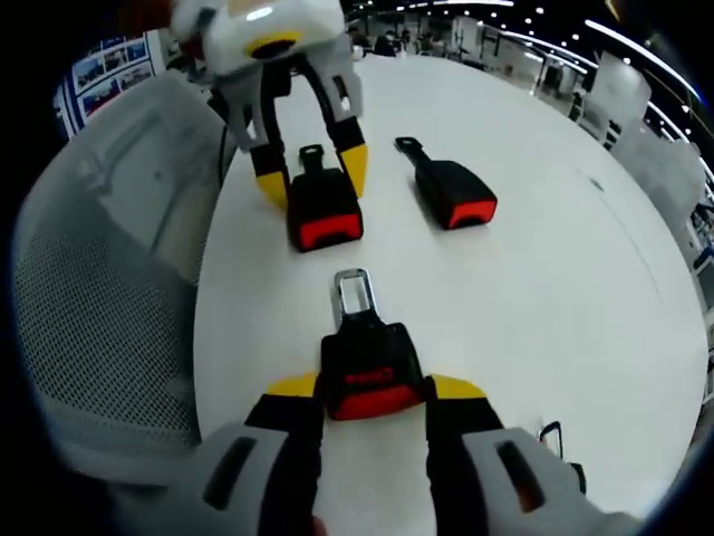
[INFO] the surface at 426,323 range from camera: 0.139 m
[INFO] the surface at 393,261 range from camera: 0.162 m
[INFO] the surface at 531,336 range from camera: 0.130 m
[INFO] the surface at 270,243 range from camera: 0.172 m
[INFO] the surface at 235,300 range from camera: 0.147 m
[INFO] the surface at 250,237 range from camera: 0.176 m
